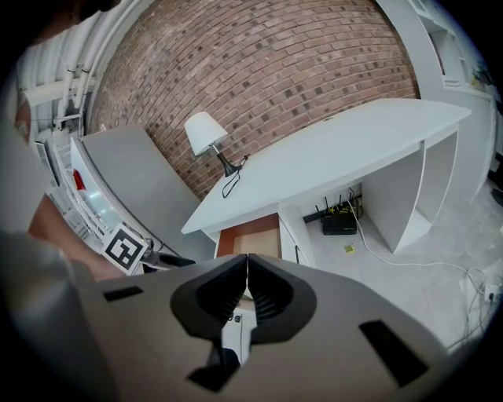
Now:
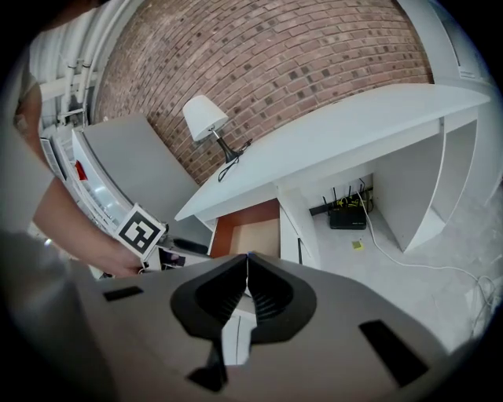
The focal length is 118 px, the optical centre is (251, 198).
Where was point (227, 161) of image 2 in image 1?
[226, 175]
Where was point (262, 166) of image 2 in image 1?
[266, 187]
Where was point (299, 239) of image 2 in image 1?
[296, 246]
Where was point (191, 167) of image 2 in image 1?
[189, 178]
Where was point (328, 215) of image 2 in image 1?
[320, 222]
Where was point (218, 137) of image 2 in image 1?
[217, 152]
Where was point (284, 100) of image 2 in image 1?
[279, 117]
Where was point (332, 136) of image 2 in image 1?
[323, 162]
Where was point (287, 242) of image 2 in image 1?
[286, 250]
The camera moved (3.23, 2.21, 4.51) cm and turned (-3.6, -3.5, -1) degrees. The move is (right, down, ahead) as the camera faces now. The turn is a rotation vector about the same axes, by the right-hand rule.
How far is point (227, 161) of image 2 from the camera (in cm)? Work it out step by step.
Match in image 1: (226, 175)
Lens distortion: small
Without the rotation = (226, 175) rotated by (3.6, 3.5, 1) degrees = (234, 167)
Disparity in x = 234 - 227 = 7 px, too small to triangulate
Estimated depth ≈ 62.7 cm
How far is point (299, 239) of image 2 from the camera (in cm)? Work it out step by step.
Match in image 1: (296, 246)
Lens distortion: small
Without the rotation = (296, 246) rotated by (3.6, 3.5, 1) degrees = (302, 239)
Disparity in x = 302 - 299 = 3 px, too small to triangulate
Estimated depth ≈ 39.0 cm
